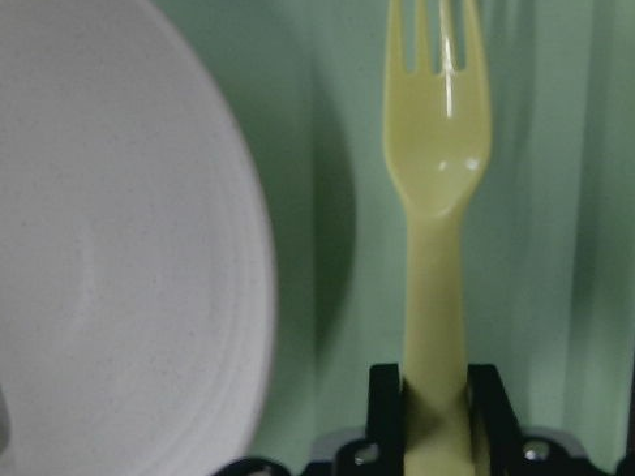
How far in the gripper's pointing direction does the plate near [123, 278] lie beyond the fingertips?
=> ~2.0 cm
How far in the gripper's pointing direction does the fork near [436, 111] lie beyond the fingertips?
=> ~0.7 cm
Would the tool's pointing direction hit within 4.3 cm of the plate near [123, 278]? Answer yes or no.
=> no
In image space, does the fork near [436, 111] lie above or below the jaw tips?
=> above
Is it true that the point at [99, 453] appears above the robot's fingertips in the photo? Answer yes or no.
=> no
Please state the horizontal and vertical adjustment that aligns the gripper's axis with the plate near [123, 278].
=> 9.0 cm to the left; 2.8 cm up
